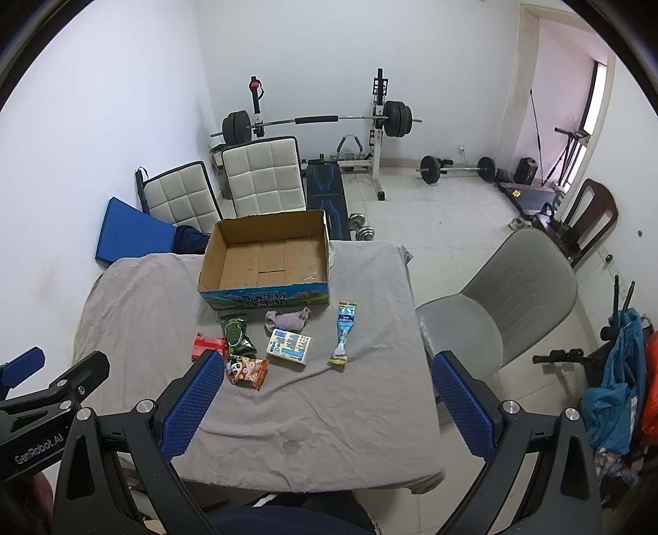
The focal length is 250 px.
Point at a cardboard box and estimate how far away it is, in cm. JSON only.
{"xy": [272, 259], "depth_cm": 74.8}
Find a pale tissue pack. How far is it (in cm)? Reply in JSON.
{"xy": [288, 346], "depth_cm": 55.7}
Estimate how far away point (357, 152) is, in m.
2.095
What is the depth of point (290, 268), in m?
0.728
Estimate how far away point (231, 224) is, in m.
0.712
